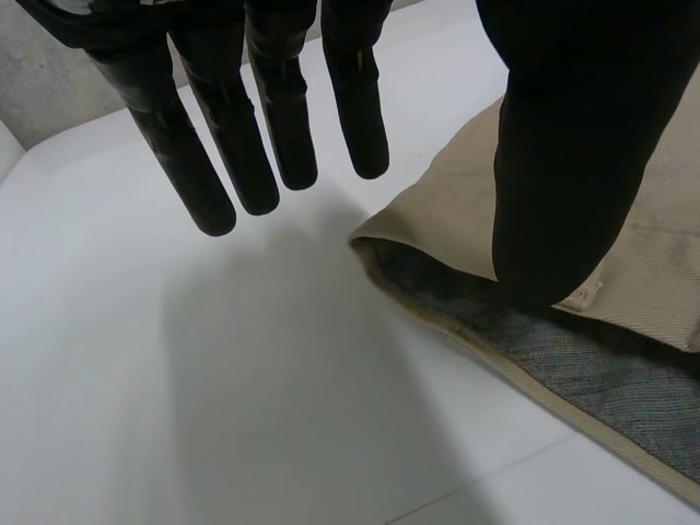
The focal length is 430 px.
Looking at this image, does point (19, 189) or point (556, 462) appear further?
point (19, 189)

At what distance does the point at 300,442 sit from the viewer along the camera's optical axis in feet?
0.40

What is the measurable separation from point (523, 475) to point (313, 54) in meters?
0.49

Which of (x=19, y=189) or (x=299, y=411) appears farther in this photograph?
(x=19, y=189)

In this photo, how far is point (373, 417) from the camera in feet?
0.40

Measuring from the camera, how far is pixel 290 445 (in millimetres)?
122

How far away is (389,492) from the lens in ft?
0.35

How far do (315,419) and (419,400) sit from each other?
1.22 inches

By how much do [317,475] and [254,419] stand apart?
0.095ft

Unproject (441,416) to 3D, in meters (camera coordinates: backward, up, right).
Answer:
(-0.119, -0.042, 0.025)

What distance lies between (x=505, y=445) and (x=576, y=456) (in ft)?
0.06

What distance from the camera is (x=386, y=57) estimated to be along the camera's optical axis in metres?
0.42

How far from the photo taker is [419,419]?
11.9 cm

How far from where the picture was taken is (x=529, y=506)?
0.315 feet

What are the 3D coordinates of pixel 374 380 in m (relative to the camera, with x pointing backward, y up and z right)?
(-0.132, -0.035, 0.007)

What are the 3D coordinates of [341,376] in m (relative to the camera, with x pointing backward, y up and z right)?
(-0.136, -0.035, -0.003)

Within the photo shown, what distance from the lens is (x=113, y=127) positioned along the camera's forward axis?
0.45 meters

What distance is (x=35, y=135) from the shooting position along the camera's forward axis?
501 millimetres
